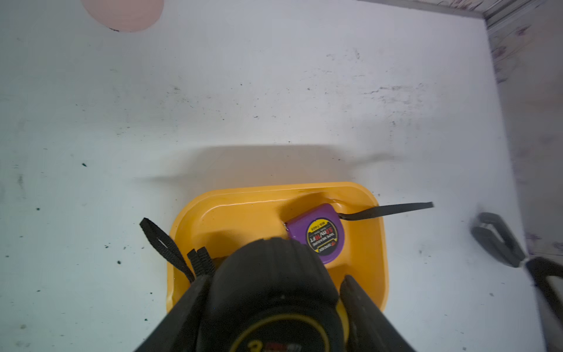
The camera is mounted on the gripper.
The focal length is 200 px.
Operator: Need depth of the point at column 223, row 124 from the camera. Tell me briefly.
Robot: About 272 mm from the camera.
Operator: For this image, determine the depth of the point at column 96, row 289. Tell me briefly.
Robot: Roughly 220 mm.
Operator: How far back from the lens is the point at column 379, row 174? Tell me briefly.
Robot: 332 mm from the camera.
Operator: How much is the distance from the point at column 393, row 274 to the point at column 379, row 174? Answer in a sentence.
Robot: I'd say 155 mm.
Operator: What's the distance from my viewpoint to the point at column 433, row 133? Tell me briefly.
Robot: Roughly 373 mm from the viewpoint.
Operator: What distance is the point at column 393, row 274 from the camera at? Answer in a sentence.
Robot: It's roughly 322 mm from the lens.
Operator: Would the point at column 307, row 194 be more than 200 mm from the camera in this shot? Return a boolean.
Robot: true
Operator: What distance is the point at column 286, row 29 from the camera at? Answer in a sentence.
Robot: It's roughly 312 mm from the lens.
